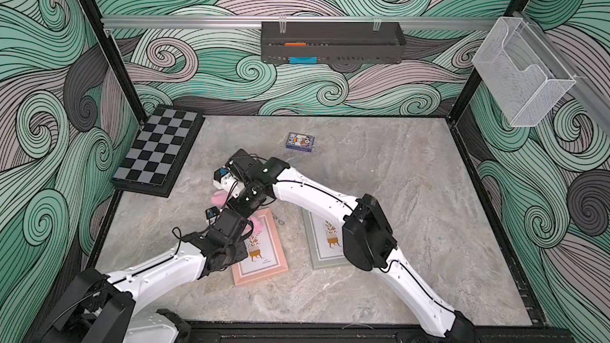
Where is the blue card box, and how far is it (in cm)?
(295, 141), 114.0 cm
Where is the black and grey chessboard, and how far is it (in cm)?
(152, 165), 104.6 cm
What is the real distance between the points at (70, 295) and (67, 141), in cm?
53.9
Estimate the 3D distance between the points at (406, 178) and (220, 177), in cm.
60.2
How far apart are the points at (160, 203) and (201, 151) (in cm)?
22.1
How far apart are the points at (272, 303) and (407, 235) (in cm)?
42.0
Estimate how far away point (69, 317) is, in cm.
42.7
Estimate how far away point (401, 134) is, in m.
1.193
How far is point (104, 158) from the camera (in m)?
1.034
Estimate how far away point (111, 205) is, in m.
1.057
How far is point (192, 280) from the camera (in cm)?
60.1
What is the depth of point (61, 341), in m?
0.420
